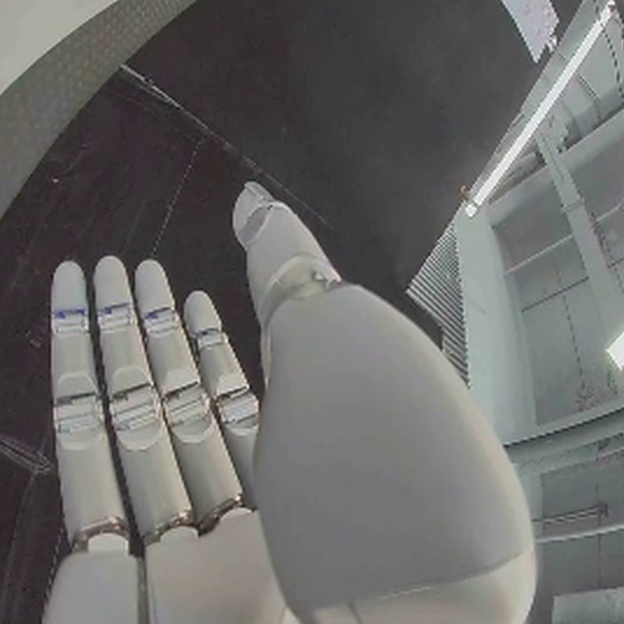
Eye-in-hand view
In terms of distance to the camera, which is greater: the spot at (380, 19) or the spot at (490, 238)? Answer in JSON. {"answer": "spot at (490, 238)"}
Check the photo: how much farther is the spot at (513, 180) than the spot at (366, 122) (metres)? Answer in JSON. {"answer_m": 1.71}
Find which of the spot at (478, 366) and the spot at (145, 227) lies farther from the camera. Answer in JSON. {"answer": "spot at (478, 366)"}
